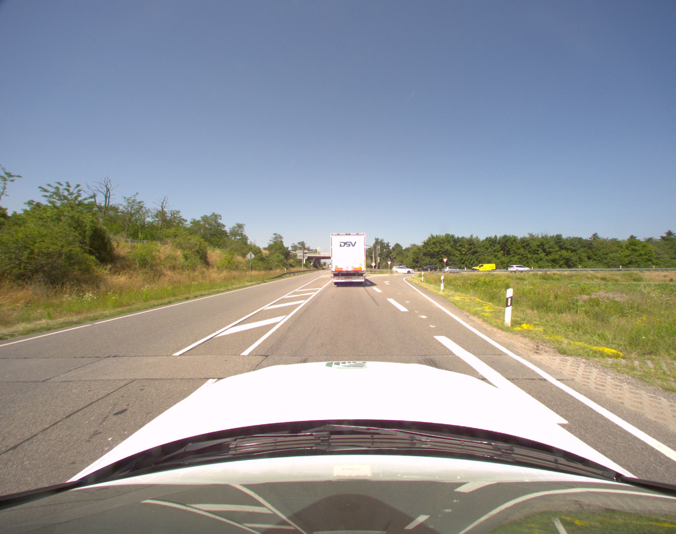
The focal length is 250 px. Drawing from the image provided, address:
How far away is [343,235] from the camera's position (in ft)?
61.1

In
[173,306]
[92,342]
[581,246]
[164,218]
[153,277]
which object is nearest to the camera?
[92,342]

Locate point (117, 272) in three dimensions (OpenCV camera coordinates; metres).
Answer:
(-15.07, 0.48, 16.92)

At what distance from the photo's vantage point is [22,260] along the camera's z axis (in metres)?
11.3

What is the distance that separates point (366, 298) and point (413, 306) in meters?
2.99

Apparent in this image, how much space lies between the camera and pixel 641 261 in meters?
67.0

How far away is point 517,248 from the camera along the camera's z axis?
6871 cm

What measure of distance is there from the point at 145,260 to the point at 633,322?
2465cm

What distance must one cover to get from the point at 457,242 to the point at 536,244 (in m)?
21.1

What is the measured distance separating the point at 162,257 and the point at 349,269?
16.7 meters

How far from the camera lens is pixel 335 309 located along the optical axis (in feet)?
29.8

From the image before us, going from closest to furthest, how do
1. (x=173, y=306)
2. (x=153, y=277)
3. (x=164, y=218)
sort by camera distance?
(x=173, y=306)
(x=153, y=277)
(x=164, y=218)

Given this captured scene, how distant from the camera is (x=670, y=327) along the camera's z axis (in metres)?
4.78

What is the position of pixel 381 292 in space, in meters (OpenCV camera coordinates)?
(2.25, 1.55, 14.72)

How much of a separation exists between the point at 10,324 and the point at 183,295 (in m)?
7.01

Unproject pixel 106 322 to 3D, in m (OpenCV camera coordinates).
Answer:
(-6.84, 1.64, 7.31)

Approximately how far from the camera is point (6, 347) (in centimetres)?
504

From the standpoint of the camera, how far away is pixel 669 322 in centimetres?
485

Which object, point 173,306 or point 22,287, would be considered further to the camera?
point 22,287

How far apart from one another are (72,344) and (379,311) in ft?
24.7

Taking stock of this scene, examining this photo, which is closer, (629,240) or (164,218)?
(164,218)

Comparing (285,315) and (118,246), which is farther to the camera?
(118,246)

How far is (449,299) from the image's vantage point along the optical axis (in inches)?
440
